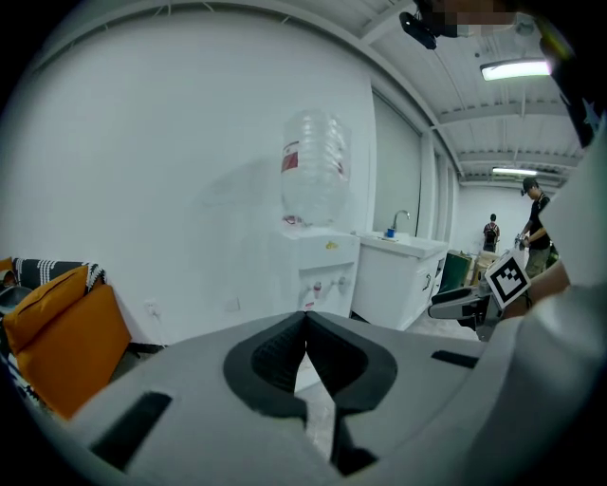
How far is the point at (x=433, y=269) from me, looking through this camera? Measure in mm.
894 mm
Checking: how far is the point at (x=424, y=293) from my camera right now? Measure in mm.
892 mm
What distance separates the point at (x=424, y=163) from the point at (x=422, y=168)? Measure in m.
0.097 m
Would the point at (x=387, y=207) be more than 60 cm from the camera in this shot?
Yep
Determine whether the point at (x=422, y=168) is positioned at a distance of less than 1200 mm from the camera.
Nope
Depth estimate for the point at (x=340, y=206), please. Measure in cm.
53.7 cm
